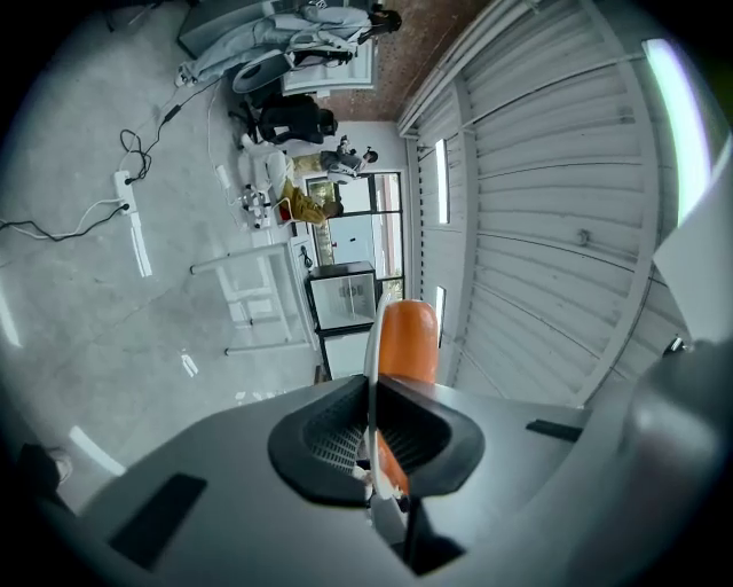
Camera-to-carrot range? (Use None if it's out of view.)
0.12 metres
please estimate depth for the spot at pixel (337,314)
1.41 metres
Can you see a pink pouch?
Nope
